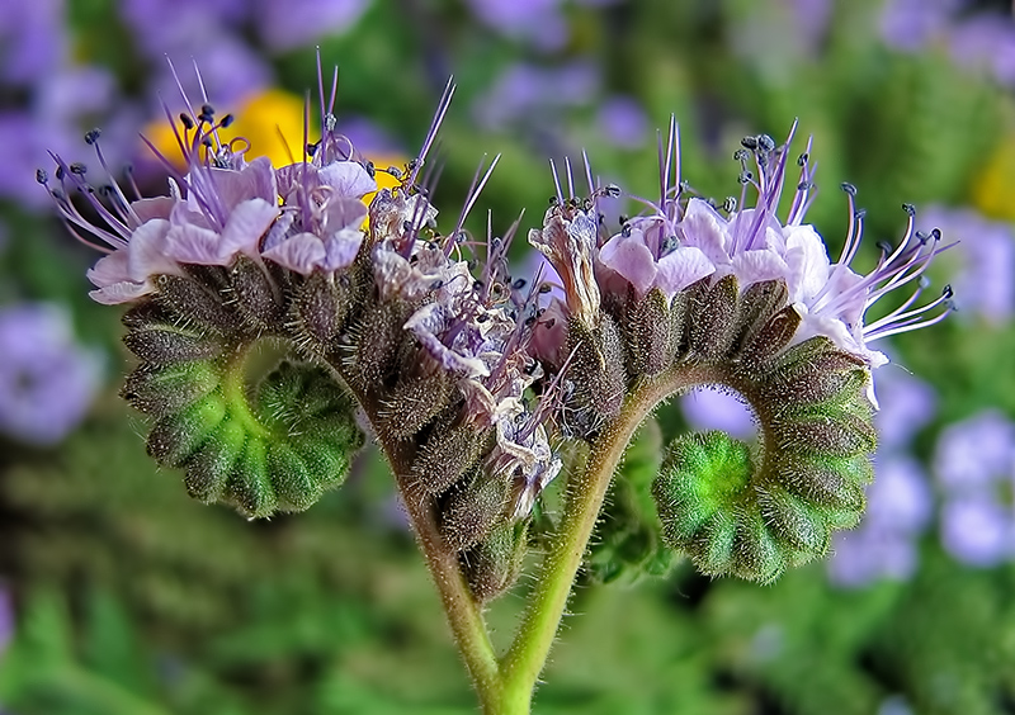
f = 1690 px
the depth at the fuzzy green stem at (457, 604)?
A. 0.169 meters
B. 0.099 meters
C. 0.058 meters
B.
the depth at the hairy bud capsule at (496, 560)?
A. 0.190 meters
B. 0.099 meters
B.
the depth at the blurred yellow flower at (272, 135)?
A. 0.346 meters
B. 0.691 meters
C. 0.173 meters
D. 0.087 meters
C.
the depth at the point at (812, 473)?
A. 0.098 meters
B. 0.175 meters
A.
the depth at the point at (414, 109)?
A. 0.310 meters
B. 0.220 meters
B.
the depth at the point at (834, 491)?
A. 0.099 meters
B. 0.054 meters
A.
